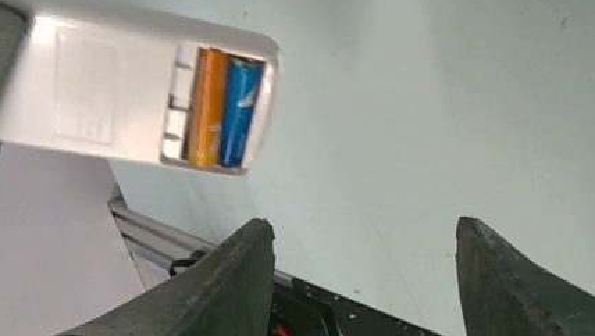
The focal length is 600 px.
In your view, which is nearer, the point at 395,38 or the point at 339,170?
the point at 395,38

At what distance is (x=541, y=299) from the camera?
0.088m

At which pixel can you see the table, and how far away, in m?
(552, 35), 0.204 m

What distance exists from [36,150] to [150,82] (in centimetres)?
55.7

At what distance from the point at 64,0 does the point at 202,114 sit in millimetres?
52

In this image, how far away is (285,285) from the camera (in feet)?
1.527

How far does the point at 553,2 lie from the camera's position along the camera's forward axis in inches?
7.80

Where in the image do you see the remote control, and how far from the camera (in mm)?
(100,90), 195 mm

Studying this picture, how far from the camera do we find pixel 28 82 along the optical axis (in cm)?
19.1

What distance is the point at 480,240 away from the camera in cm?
12.0

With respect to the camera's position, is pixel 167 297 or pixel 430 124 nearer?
pixel 167 297

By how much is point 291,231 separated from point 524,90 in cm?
23.1

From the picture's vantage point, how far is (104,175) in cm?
74.5

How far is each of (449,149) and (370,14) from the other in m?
0.071

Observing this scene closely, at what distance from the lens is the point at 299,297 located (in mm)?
444

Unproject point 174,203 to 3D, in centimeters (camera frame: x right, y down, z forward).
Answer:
(-11.3, 3.3, 57.8)

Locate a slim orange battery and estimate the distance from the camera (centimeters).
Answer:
[209, 108], 20.2 centimeters

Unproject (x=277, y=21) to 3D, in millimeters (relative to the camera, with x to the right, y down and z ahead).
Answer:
(-10, -80, 329)

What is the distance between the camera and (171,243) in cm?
63.4

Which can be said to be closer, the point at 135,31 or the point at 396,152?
the point at 135,31
